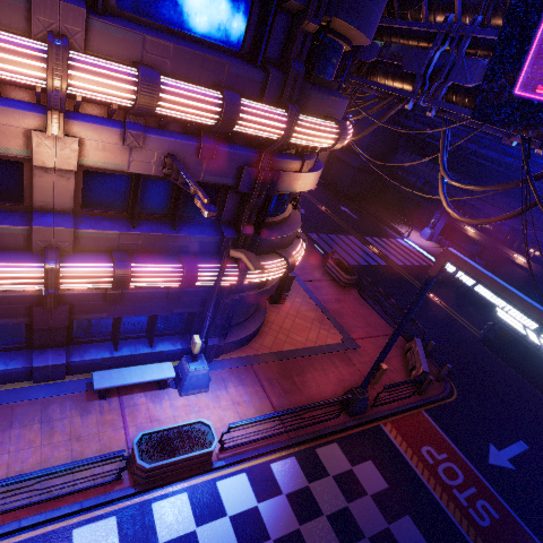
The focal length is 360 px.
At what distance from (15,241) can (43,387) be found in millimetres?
4982

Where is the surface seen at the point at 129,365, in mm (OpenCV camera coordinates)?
(-4947, 3265, 12592)

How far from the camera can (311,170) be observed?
12.2 meters

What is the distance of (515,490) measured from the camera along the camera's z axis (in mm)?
13756

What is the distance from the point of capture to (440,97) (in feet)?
40.1

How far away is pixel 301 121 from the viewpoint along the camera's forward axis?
30.7 ft

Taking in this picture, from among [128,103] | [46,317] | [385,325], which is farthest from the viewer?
[385,325]

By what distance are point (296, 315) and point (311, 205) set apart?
19.4 m

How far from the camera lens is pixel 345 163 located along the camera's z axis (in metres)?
41.6

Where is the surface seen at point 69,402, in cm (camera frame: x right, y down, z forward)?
(-610, 392, 1091)

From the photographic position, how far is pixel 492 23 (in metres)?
11.8

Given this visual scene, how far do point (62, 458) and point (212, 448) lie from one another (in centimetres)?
390

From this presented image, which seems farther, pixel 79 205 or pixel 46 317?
pixel 46 317

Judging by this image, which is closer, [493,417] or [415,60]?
[415,60]

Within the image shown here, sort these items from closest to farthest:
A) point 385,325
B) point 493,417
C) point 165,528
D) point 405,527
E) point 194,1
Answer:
point 194,1 < point 165,528 < point 405,527 < point 493,417 < point 385,325

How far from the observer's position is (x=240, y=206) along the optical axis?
439 inches

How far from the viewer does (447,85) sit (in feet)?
39.3

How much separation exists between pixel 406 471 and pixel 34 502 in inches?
445

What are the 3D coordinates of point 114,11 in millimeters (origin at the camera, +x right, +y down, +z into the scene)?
(-3266, -5417, 7335)

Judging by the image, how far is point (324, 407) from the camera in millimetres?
12699

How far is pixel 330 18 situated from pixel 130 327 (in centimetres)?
1100

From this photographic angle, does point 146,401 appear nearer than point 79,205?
No

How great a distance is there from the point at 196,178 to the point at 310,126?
336cm
